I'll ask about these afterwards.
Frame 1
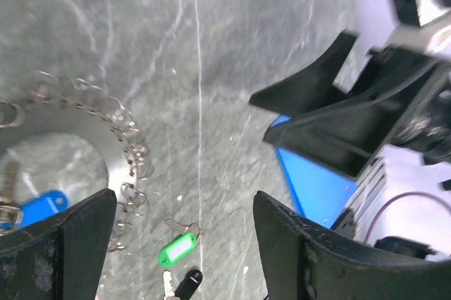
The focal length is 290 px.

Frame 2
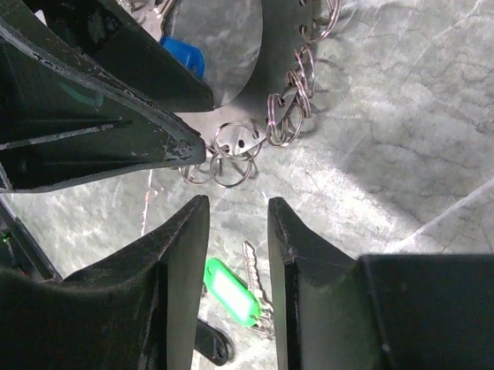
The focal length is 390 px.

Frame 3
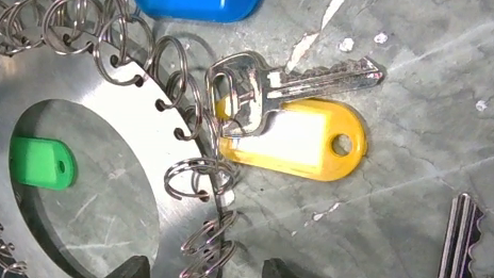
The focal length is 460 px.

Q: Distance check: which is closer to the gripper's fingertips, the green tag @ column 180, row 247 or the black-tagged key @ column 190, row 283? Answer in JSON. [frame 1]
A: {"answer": "green tag"}
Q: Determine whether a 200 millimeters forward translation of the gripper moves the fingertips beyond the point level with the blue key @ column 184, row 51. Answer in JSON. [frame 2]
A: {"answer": true}
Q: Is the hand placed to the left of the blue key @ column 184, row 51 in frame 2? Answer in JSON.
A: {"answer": false}
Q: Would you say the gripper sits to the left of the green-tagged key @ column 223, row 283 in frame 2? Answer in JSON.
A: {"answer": false}
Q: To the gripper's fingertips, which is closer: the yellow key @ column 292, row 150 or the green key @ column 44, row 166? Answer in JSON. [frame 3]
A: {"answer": "yellow key"}
